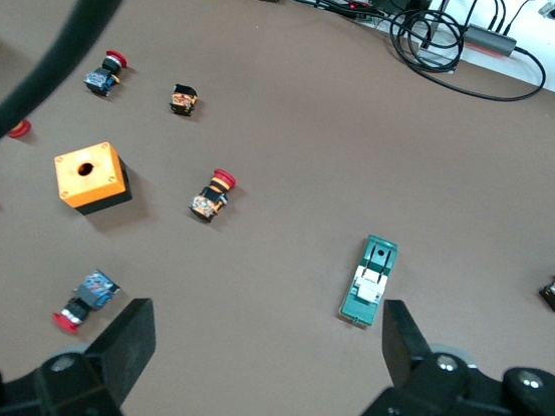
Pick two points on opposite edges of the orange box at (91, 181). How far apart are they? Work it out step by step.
Physical span ~ 9.3 cm
Opposite edges: (82, 148), (100, 209)
Span in the image = sqrt((100 - 82)**2 + (209 - 148)**2) = 64 px
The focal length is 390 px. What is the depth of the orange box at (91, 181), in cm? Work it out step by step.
Distance from the camera = focal length * physical span / span in the image = 390 * 9.3 / 64 = 56.7 cm
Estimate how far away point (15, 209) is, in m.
0.592
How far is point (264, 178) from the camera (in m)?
0.626
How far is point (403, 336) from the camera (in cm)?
12.2
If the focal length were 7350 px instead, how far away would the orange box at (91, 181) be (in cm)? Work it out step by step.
Distance from the camera = focal length * physical span / span in the image = 7350 * 9.3 / 64 = 1068.0 cm
